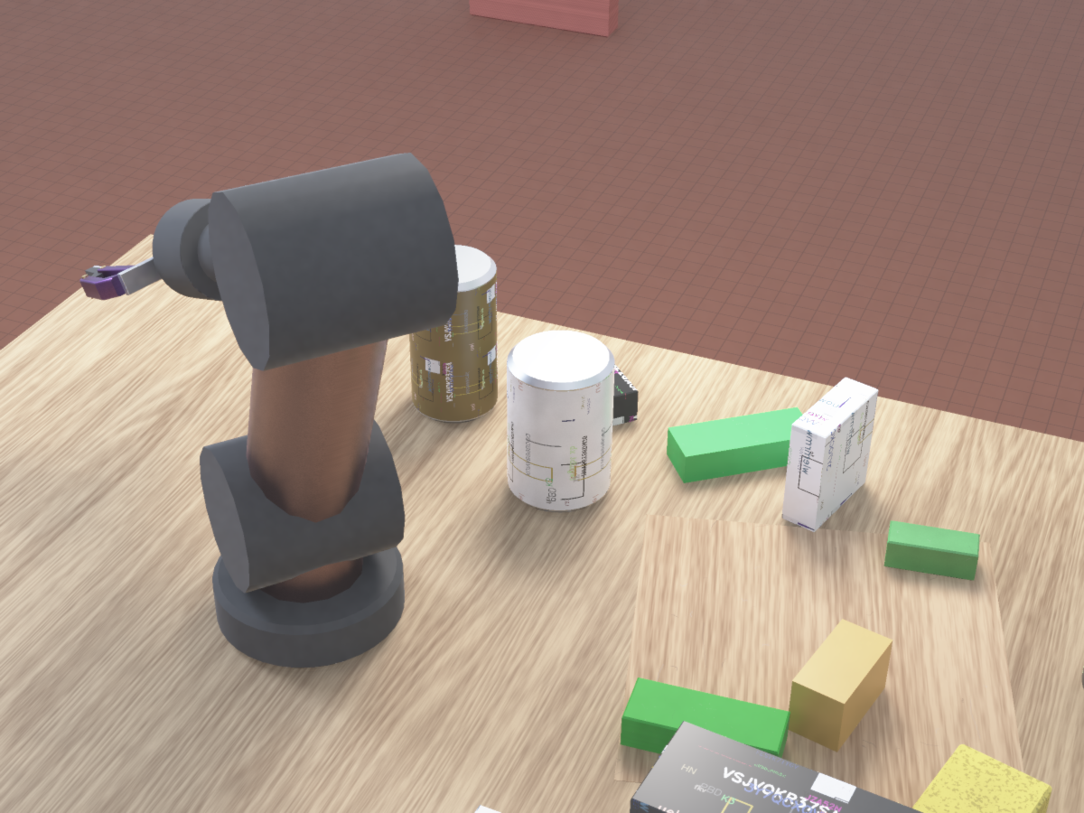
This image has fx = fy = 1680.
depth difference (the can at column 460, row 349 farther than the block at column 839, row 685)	25 cm
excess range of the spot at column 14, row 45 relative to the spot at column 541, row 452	234 cm
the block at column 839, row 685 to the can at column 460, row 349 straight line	40 cm
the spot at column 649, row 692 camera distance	100 cm
